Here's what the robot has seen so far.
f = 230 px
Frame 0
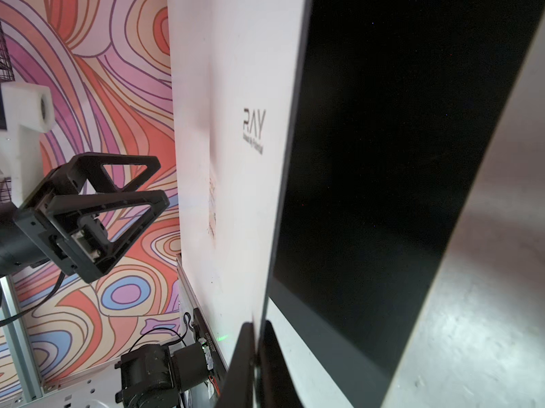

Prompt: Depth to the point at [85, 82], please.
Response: 17.9 inches

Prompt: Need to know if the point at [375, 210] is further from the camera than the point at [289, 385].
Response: Yes

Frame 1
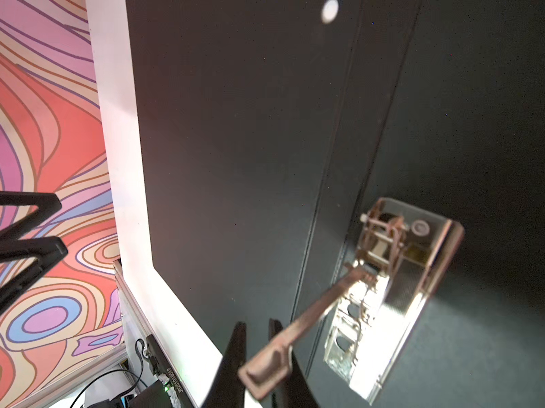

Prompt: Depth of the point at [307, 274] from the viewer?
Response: 5.6 inches

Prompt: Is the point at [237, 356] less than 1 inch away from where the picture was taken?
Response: No

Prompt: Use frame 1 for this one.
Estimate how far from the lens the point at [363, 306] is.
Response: 4.5 inches

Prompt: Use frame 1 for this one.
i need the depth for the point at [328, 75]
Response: 4.2 inches

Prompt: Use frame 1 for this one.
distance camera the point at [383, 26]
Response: 3.5 inches

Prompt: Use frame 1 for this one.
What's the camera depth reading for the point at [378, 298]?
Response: 4.3 inches

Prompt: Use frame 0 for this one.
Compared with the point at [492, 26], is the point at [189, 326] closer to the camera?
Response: No

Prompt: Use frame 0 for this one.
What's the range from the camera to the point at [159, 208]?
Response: 8.1 inches

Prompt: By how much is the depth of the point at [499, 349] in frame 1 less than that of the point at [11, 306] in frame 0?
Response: 14.6 inches

